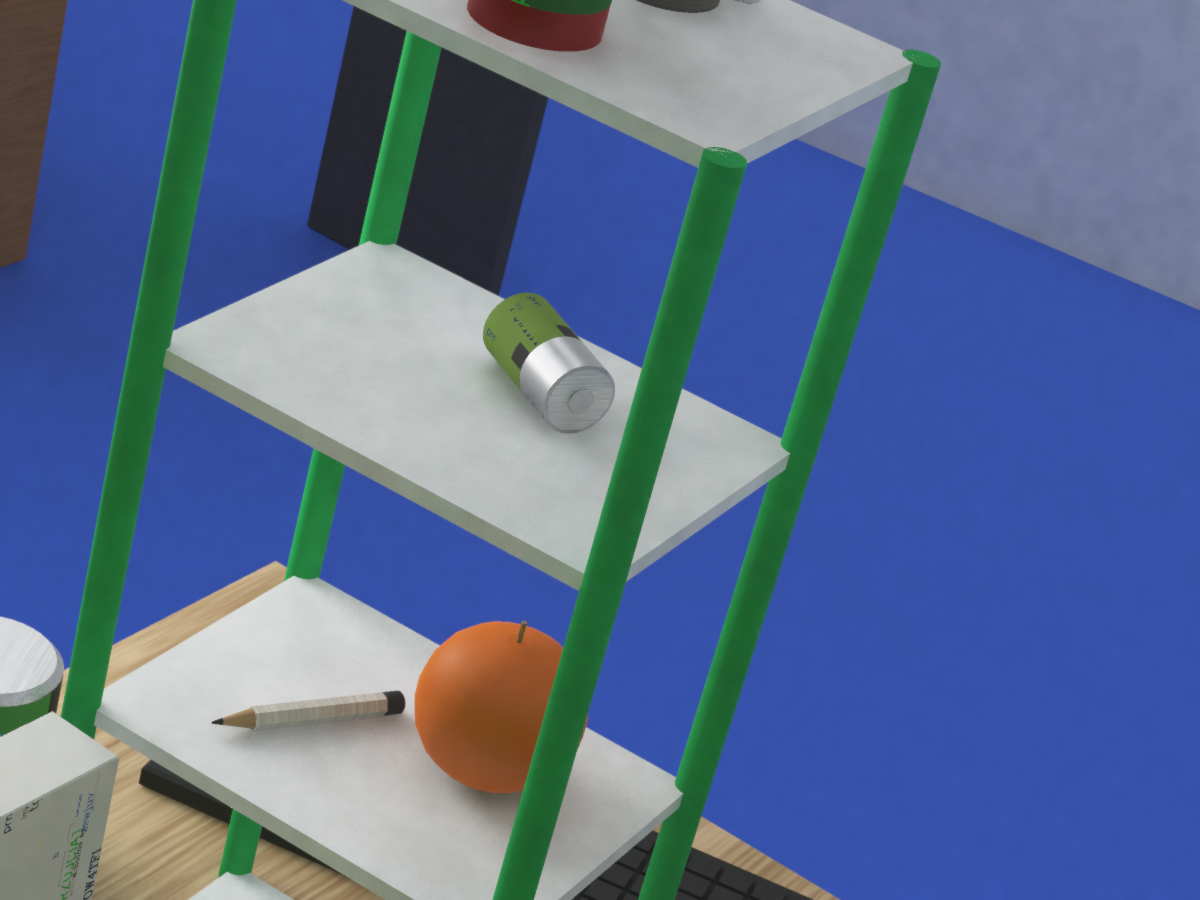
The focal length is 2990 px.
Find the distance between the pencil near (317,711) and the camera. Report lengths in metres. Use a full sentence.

Along the camera's viewing axis, the pencil near (317,711) is 1.3 m out.

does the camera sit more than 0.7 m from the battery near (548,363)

Yes.

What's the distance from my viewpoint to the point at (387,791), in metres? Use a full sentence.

In camera coordinates, the point at (387,791) has a depth of 1.3 m.

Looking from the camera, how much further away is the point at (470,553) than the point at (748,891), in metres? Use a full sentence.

The point at (470,553) sits deeper in the scene than the point at (748,891), by 1.7 m.

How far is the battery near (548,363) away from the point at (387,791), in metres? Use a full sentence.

Taking depth into account, the battery near (548,363) and the point at (387,791) are 0.2 m apart.

